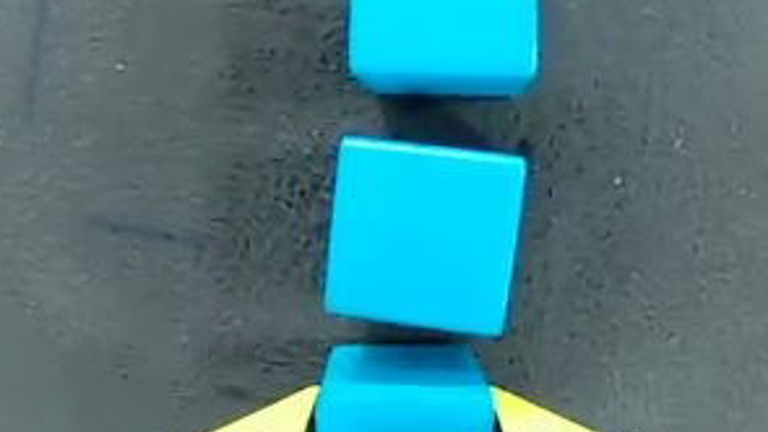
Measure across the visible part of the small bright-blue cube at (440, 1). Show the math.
Real span ≈ 3.1 cm
Edge pixels: (352, 1), (537, 1)
Apparent span = 537 − 352 = 185 px
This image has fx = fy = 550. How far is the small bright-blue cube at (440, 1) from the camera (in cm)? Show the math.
Depth = focal length × real span / apparent span = 550 × 3.1 / 185 = 9.2 cm
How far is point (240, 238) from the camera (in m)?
0.123
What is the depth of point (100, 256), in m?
0.127
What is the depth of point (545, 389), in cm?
11.7
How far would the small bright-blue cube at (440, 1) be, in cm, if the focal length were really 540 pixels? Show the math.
Depth = focal length × real span / apparent span = 540 × 3.1 / 185 = 9.0 cm
